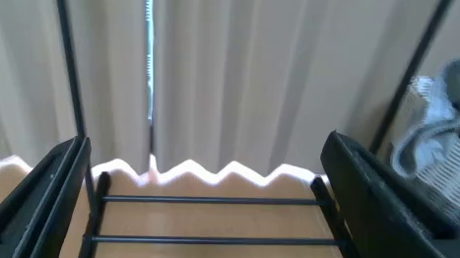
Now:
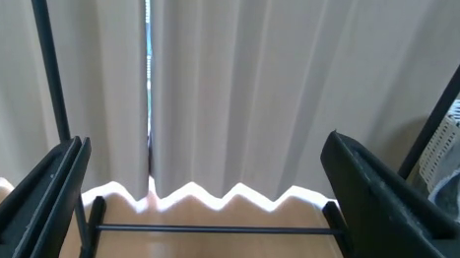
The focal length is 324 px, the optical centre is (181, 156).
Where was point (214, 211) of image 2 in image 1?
[210, 184]
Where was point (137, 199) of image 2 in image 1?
[139, 174]
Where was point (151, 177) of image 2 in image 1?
[152, 155]
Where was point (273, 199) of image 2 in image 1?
[264, 175]
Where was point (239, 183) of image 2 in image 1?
[233, 161]
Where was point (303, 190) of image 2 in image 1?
[293, 168]
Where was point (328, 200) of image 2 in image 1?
[315, 176]
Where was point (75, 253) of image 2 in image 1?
[84, 219]
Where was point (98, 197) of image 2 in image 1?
[103, 172]
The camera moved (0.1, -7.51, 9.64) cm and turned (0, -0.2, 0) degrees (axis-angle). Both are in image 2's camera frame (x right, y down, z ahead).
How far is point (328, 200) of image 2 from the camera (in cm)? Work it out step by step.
Same point in image 1: (315, 176)
Lens distortion: small
Without the rotation = (315, 176) rotated by (0, 0.2, 0) degrees = (316, 176)
Parallax in y = 176 - 200 = -24 px
Pixels from centre = 176 - 156 = 20 px
Depth = (focal length * move down - pixels from centre * move ahead) / parallax = (324 * (-7.51) - 20 * 9.64) / (-24) = (-2433.24 - 192.8) / (-24) = -2626.04 / (-24) = 109.4 cm
